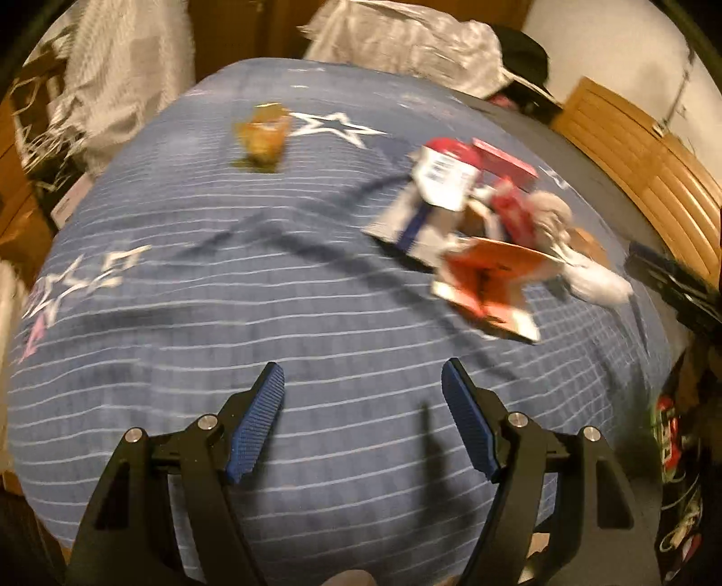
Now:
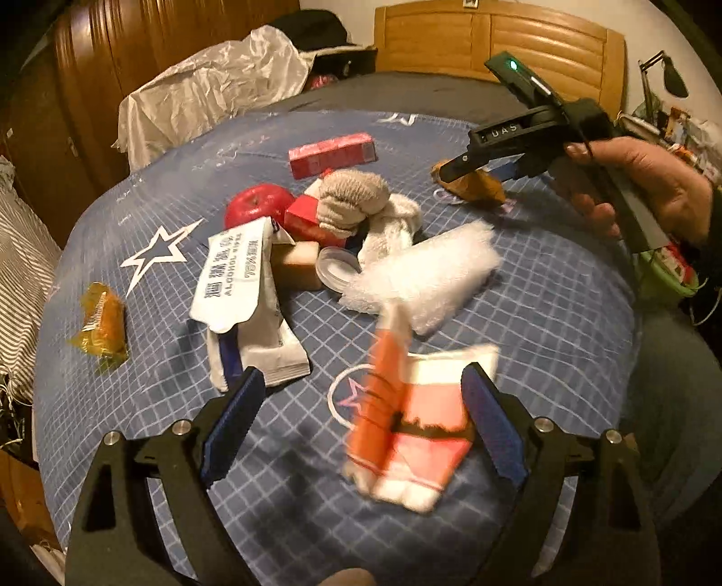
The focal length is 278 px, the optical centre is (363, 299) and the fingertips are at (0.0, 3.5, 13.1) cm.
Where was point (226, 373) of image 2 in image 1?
[408, 232]
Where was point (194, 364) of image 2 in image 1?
[354, 213]
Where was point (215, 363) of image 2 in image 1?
[396, 220]
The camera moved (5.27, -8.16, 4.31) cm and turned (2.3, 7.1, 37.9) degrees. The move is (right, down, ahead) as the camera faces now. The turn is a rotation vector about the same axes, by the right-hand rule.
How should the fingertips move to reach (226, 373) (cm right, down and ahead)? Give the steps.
Same point in image 1: (408, 232)
Lens distortion: too large to triangulate
Depth ~ 14.0 cm
Right of the camera ~ -7.7 cm
Down from the camera ~ 4.2 cm
Offset = (right, down, depth) - fingertips = (-7.7, 4.2, 14.0) - (0.0, 3.5, 13.1) = (-7.7, 0.7, 0.9) cm
Would closing now pinch that exact spot? no
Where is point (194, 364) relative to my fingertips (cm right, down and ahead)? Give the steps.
Same point in image 1: (354, 213)
Lens distortion: too large to triangulate
Depth ~ 17.1 cm
Right of the camera ~ -12.3 cm
Down from the camera ~ 4.7 cm
Offset = (right, down, depth) - fingertips = (-12.3, 4.7, 17.1) - (0.0, 3.5, 13.1) = (-12.3, 1.2, 4.0) cm
Would closing now pinch that exact spot? no
